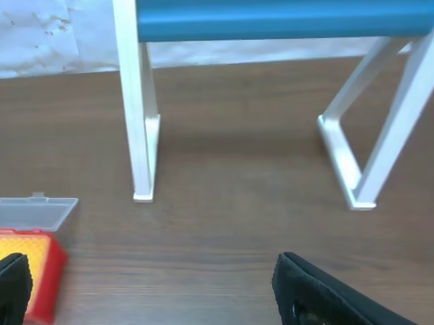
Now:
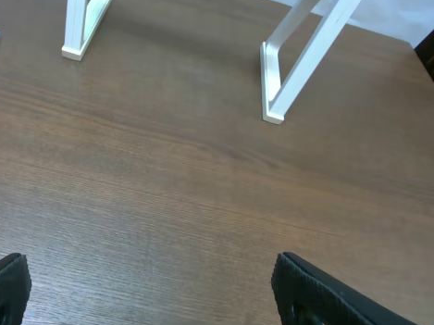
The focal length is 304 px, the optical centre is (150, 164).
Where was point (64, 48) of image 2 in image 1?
[136, 196]
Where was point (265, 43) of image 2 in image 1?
[322, 117]
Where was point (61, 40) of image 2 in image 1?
[130, 188]
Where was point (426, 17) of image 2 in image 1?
out of view
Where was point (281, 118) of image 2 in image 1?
[373, 206]
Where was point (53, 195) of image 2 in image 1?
out of view
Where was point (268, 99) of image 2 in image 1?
[350, 187]
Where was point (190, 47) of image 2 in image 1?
[248, 148]
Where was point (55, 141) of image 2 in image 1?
[157, 303]
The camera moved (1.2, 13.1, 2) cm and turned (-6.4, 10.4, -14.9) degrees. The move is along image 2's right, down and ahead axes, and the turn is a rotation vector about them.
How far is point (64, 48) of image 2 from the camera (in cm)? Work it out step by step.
Match in image 1: (136, 196)
Lens distortion: small
With the camera's turn undone = (136, 196) rotated by (6.4, -10.4, 14.9) degrees = (77, 151)
Parallax in y = 151 − 48 = 103 px
Pixels from centre = 151 − 164 = -13 px
Depth = (focal length × move down − pixels from centre × move ahead) ÷ parallax = (304 × 13.1 − (-13) × 2) ÷ 103 = (3982.4 − (-26)) ÷ 103 = 4008.4 ÷ 103 = 38.9 cm
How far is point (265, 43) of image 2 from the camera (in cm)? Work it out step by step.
Match in image 1: (322, 117)
Lens distortion: small
With the camera's turn undone = (322, 117) rotated by (6.4, -10.4, 14.9) degrees = (268, 124)
Parallax in y = 124 − 43 = 81 px
Pixels from centre = 124 − 164 = -40 px
Depth = (focal length × move down − pixels from centre × move ahead) ÷ parallax = (304 × 13.1 − (-40) × 2) ÷ 81 = (3982.4 − (-80)) ÷ 81 = 4062.4 ÷ 81 = 50.2 cm
